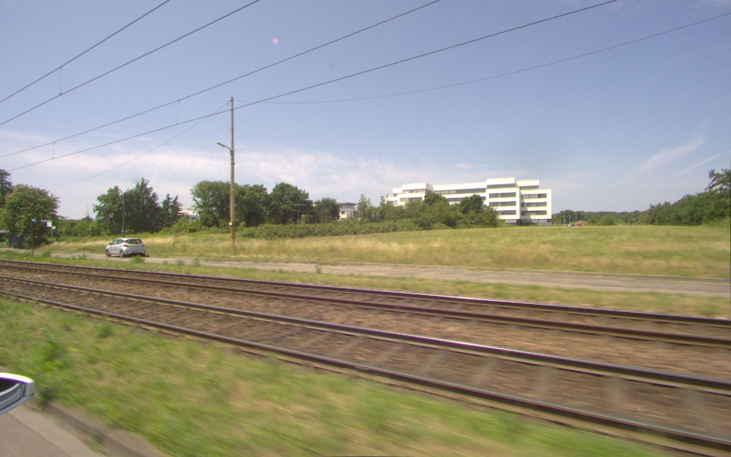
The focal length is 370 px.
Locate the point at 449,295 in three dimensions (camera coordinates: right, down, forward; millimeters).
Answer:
(2224, 1533, 9977)

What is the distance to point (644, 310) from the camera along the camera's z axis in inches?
311

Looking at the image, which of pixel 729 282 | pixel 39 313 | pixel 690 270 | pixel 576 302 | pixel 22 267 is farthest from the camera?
pixel 22 267

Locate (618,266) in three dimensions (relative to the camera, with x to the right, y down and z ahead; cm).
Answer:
(986, 116, 1463)

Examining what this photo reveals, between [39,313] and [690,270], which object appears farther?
[690,270]

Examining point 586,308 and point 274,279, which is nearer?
point 586,308

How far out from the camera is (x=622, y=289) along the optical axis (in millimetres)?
10753

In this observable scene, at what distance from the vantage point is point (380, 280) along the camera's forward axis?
1188 centimetres

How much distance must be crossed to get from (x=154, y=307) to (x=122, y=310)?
679 mm

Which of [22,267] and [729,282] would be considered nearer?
[729,282]

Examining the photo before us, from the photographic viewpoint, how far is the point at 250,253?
25543 mm

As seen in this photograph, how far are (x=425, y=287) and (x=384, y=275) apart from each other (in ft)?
12.4

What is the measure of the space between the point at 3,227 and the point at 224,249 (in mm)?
46031

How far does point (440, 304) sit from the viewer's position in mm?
9116

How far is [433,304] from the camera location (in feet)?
29.7

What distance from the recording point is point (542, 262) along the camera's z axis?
1631cm

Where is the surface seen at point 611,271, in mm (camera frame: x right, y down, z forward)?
(9296, 1322, 14152)

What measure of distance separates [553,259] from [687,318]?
9917mm

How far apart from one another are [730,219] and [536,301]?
71018 mm

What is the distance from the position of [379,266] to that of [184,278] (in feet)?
29.1

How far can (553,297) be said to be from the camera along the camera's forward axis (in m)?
8.92

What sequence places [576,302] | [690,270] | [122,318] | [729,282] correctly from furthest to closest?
[690,270] → [729,282] → [576,302] → [122,318]

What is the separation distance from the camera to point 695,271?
1332cm
